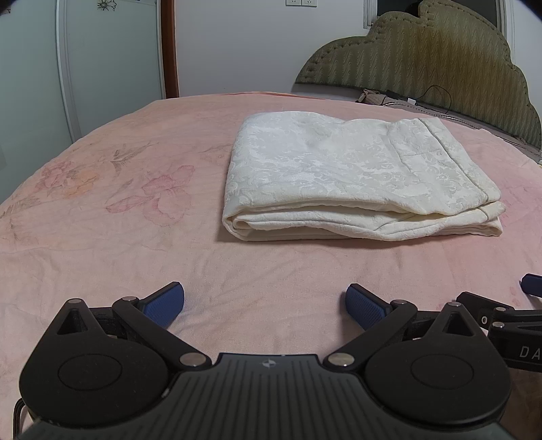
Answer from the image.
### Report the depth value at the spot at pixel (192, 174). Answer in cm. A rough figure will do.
It's roughly 28 cm from the lens.

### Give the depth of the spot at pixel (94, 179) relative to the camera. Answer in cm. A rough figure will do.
Estimated at 27 cm.

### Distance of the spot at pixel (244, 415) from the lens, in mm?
About 44 mm from the camera.

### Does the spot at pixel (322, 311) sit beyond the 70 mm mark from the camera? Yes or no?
yes

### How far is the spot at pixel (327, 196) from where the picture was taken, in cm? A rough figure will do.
It's about 18 cm away.

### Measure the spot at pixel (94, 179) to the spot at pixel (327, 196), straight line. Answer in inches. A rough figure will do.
Estimated: 11 in.

